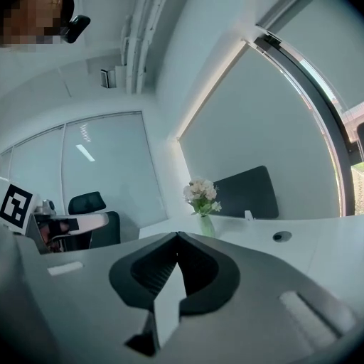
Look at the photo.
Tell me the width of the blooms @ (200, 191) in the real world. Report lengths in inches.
Close to 4.3 in.
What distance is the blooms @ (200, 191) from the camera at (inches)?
14.4 in from the camera.
